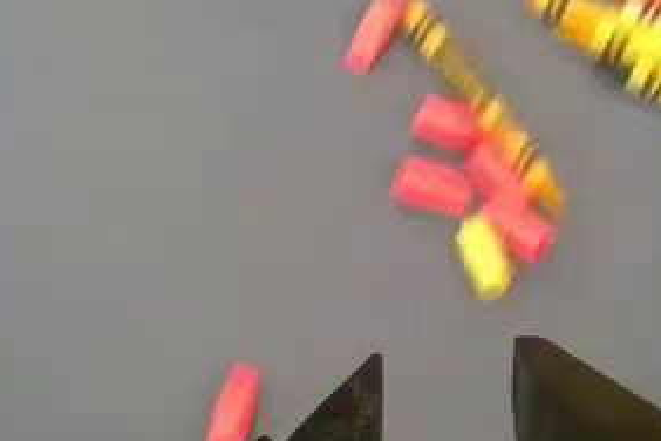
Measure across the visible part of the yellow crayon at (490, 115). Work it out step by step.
Real size: about 9.2 cm
Opposite edges: (406, 6), (564, 210)
Size in pixels = sqrt((564 - 406)^2 + (210 - 6)^2) = 258 px
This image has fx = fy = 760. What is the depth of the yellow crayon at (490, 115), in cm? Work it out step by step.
Depth = focal length * real size / size in pixels = 760 * 9.2 / 258 = 27.1 cm
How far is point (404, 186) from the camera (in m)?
0.25
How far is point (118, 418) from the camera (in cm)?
23.7
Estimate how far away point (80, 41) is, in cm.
27.8
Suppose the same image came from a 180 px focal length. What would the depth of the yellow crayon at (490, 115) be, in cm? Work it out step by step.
Depth = focal length * real size / size in pixels = 180 * 9.2 / 258 = 6.4 cm
